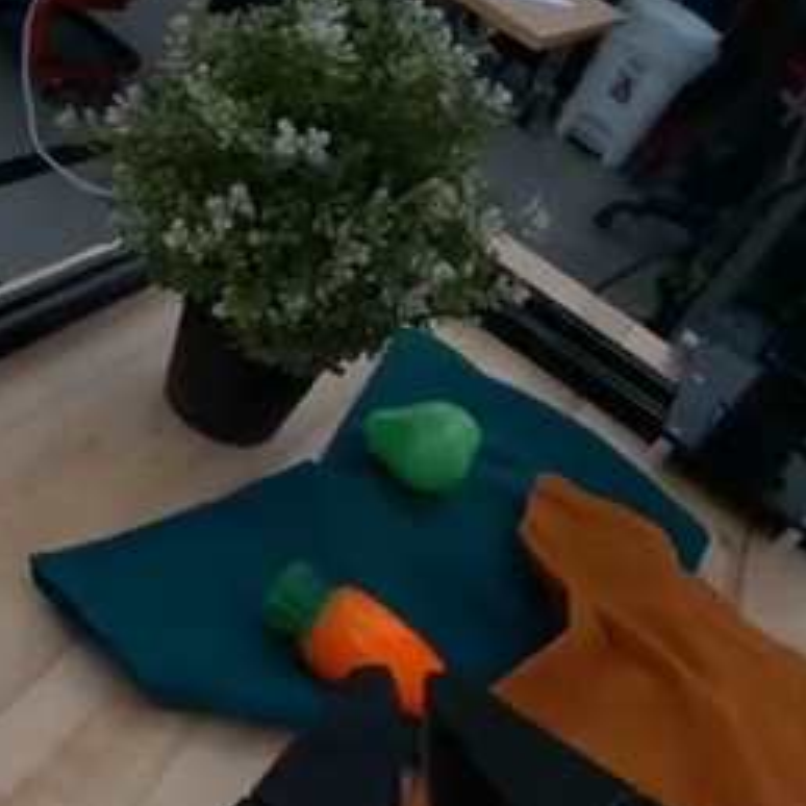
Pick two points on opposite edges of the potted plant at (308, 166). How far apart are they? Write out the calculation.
Actual size ≈ 16.6 cm
Edges: (121, 242), (498, 91)
Size in pixels = √((498 - 121)² + (242 - 91)²) = 406 px
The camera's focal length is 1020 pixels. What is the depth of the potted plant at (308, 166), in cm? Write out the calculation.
Depth = focal length · actual size / size in pixels = 1020 · 16.6 / 406 = 41.7 cm
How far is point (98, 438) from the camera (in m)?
0.481
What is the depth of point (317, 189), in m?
0.394
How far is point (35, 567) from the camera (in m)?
0.394
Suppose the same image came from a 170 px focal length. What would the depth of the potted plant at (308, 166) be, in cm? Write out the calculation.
Depth = focal length · actual size / size in pixels = 170 · 16.6 / 406 = 7.0 cm
